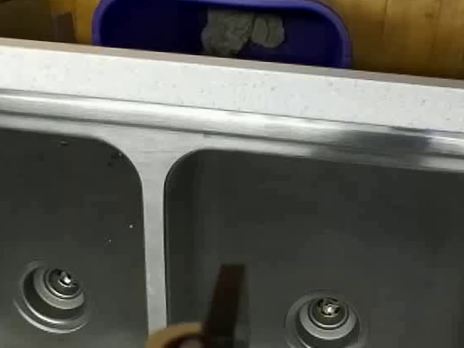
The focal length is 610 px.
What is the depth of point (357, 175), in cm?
70.2
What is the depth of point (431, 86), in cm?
57.7
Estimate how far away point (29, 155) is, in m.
0.724
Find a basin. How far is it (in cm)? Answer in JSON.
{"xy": [14, 224], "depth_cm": 77.2}
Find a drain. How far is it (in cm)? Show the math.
Position in the image: (322, 326)
Endpoints: (285, 327), (365, 327)
Apparent size = 365 - 285 = 80 px
Real size ≈ 10.4 cm
Depth = focal length × real size / apparent size = 610 × 10.4 / 80 = 79.3 cm
